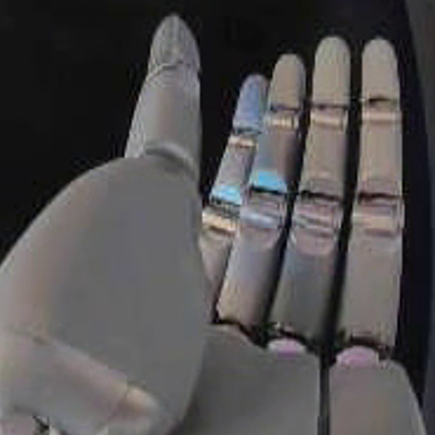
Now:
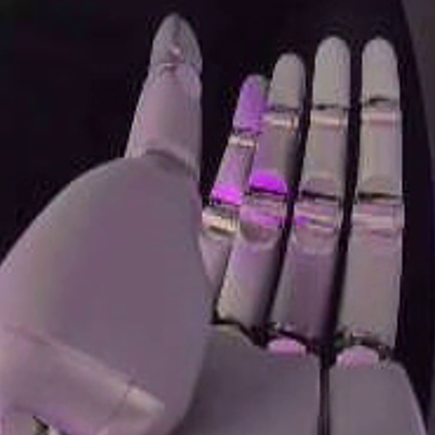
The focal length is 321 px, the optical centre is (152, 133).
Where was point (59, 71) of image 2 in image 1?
[66, 58]
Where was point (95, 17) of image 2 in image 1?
[101, 5]
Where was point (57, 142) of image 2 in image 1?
[64, 127]
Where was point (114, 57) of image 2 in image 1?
[120, 45]
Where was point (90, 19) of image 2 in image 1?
[97, 7]
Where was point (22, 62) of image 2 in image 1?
[29, 48]
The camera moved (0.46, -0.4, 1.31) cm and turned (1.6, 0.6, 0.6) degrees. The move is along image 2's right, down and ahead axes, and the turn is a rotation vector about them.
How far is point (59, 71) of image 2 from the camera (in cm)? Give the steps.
Match in image 1: (66, 58)
Lens distortion: too large to triangulate
Depth: about 82.2 cm
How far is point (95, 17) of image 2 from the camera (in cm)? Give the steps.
Match in image 1: (101, 5)
Lens distortion: too large to triangulate
Depth: about 84.3 cm
